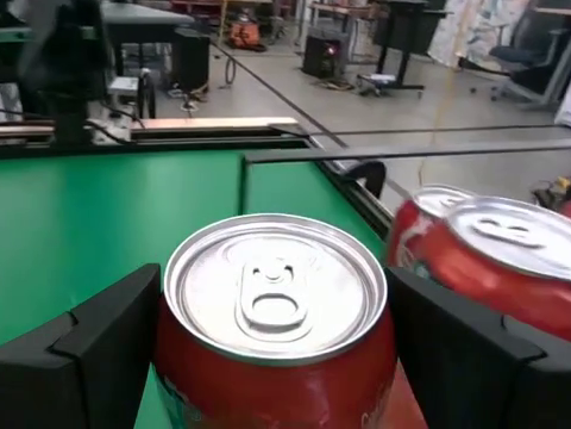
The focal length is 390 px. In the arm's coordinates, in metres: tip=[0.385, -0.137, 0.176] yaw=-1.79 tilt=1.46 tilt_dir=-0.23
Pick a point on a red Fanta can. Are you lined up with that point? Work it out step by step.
Red Fanta can: at (268, 297)
Spot straight below the gripper: (275, 282)
Offset right in the picture: about -0.004 m
Offset up in the picture: about -0.017 m
Picture right, in the arm's axes = (cos(yaw), sin(yaw)) = (cos(-1.79), sin(-1.79)) = (-0.217, -0.976)
Picture up, in the arm's axes = (-sin(yaw), cos(yaw)) = (0.976, -0.217)
Move = offset right * picture right + offset up * picture up = -0.004 * (-0.217, -0.976) + (-0.017) * (0.976, -0.217) = (-0.016, 0.008) m
Goal = tip + move = (0.385, -0.137) + (-0.016, 0.008) = (0.369, -0.129) m
Length of the move = sqrt((-0.016)^2 + 0.008^2) = 0.018 m
Lined up (within 0.02 m)? 0.018 < 0.02, so yes
